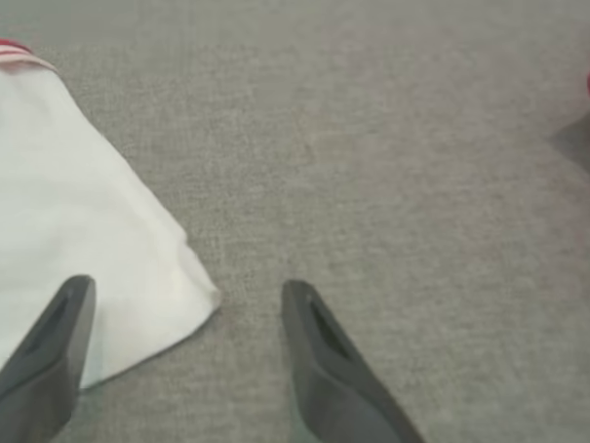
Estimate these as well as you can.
Q1. Distance, pixel <147, 181> to pixel <447, 66>?
[a] 19.6 centimetres
[b] 11.1 centimetres
[c] 6.2 centimetres
A1. [b] 11.1 centimetres

Q2. What's the as-the-crow-flies distance from pixel <276, 70> to pixel <172, 218>?
[a] 7.9 centimetres
[b] 4.2 centimetres
A2. [a] 7.9 centimetres

Q3. Measured from the camera, is pixel <164, 330> farther than pixel <276, 70>?
[a] Yes
[b] No
A3. [b] No

Q4. How much distance separates the camera from pixel <389, 125>?
[a] 45.6 centimetres
[b] 15.7 centimetres
[c] 26.8 centimetres
A4. [b] 15.7 centimetres

Q5. Can you tell how far pixel <172, 218> is from the camera?
[a] 12.1 centimetres
[b] 7.1 centimetres
A5. [a] 12.1 centimetres

Q6. What's the depth of pixel <24, 294> in this frame?
[a] 10.3 centimetres
[b] 5.3 centimetres
A6. [a] 10.3 centimetres

